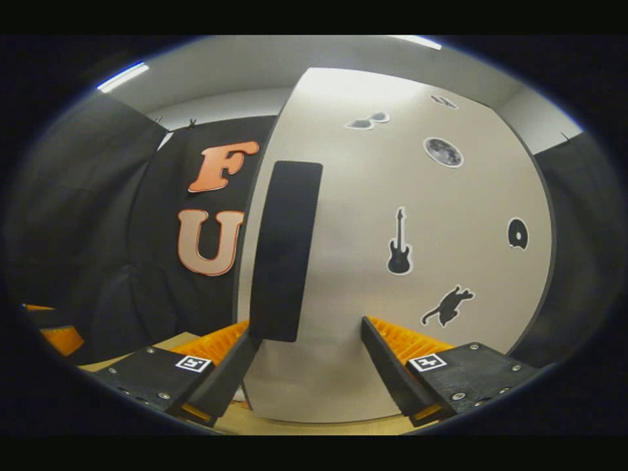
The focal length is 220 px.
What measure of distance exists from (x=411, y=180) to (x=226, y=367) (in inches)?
8.66

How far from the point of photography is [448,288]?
0.163 metres

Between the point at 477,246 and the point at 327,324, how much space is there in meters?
0.178

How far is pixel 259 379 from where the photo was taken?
0.471 ft

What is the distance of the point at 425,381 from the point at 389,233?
138mm

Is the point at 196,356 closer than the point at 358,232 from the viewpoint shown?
Yes

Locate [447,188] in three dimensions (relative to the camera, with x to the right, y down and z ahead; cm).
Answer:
(14.0, -5.7, 18.2)

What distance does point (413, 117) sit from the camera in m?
0.204

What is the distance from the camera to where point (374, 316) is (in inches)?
6.26

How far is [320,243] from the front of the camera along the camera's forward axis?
170mm

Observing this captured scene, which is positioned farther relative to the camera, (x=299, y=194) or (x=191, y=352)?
(x=299, y=194)

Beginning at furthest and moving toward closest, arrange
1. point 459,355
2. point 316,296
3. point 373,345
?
point 316,296 → point 373,345 → point 459,355

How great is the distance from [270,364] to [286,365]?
0.048ft

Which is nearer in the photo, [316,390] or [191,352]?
[191,352]

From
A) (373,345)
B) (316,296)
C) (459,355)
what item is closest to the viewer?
(459,355)

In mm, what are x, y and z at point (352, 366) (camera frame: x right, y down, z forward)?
(36, 134, 150)

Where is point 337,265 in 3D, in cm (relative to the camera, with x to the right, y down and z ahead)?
(2.0, 2.7, 16.7)

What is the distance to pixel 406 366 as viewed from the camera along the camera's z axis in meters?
0.070

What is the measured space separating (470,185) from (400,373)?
0.744 ft

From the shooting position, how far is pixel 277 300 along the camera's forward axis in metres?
0.121

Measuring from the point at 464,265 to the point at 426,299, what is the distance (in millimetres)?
58

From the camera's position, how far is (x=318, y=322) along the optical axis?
157mm

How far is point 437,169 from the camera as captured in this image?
0.611 ft
